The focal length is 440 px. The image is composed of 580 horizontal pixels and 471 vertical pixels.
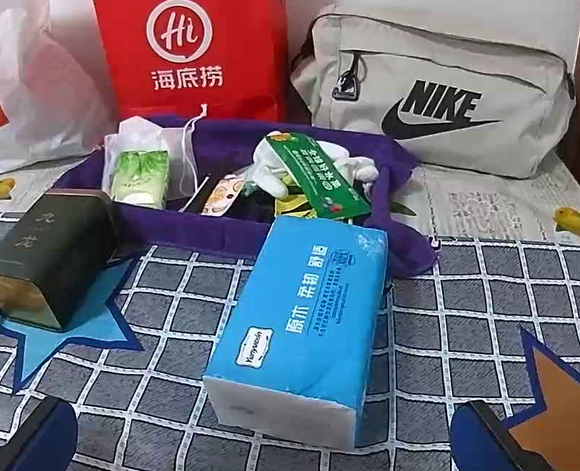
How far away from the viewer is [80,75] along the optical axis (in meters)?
0.53

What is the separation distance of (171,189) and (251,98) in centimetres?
17.4

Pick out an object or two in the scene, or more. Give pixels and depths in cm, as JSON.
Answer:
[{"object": "blue tissue pack", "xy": [302, 322], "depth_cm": 25.3}, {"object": "dark green tin", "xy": [52, 264], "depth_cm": 30.7}, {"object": "purple cloth tray", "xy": [227, 235], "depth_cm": 37.4}]

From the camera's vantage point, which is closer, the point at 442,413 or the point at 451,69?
the point at 442,413

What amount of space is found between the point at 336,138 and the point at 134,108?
279mm

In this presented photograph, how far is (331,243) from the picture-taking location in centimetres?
30.9

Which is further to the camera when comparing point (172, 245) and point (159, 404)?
point (172, 245)

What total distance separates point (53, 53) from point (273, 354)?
1.629ft

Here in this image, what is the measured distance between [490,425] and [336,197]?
31.6 cm

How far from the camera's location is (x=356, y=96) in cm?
49.8

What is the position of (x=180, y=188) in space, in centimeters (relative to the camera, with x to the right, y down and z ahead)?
(-11.4, -5.1, 45.0)

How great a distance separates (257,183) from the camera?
427 millimetres

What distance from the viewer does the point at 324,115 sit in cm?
52.5

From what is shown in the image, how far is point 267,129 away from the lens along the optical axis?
53.0 centimetres

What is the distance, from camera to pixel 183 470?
232 millimetres

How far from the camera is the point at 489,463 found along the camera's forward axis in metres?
0.08

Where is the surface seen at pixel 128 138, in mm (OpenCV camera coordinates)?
(-174, -109, 451)

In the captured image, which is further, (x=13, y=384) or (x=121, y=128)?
(x=121, y=128)
